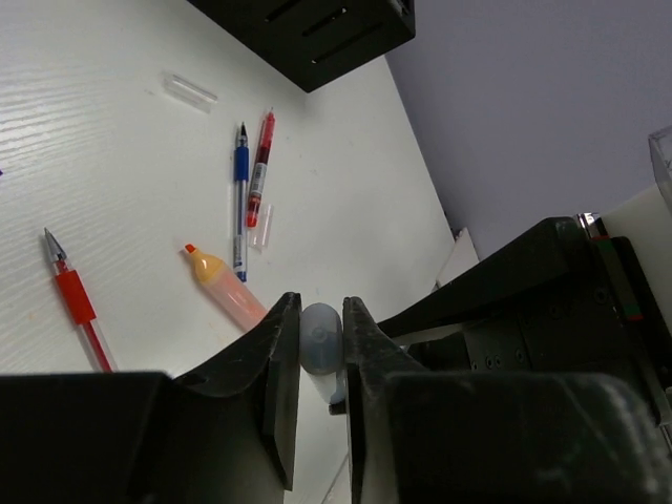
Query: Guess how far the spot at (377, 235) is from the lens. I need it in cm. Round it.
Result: 51
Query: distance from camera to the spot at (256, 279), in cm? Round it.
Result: 34
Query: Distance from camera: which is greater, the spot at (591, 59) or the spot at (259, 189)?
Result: spot at (591, 59)
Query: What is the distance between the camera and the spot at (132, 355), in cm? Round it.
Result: 25
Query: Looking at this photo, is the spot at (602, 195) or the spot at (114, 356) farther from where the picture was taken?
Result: spot at (602, 195)
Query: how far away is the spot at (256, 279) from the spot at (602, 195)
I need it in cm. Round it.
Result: 57
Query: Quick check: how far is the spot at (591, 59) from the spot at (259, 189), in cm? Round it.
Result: 50
